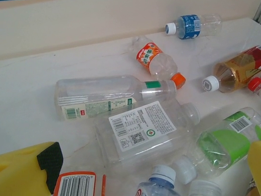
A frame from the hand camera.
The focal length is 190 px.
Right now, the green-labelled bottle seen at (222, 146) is 19cm from the gripper tips.
